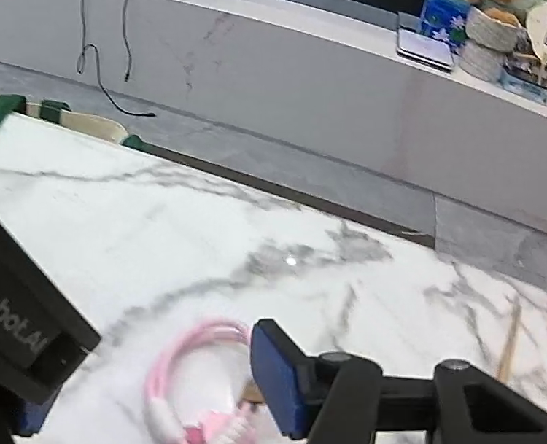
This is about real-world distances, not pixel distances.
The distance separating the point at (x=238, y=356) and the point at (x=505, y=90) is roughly 3.9 ft.
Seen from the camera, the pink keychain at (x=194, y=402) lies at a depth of 1.0 ft.
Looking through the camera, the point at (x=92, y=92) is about 4.7 ft away.
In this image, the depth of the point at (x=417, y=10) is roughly 4.7 ft.
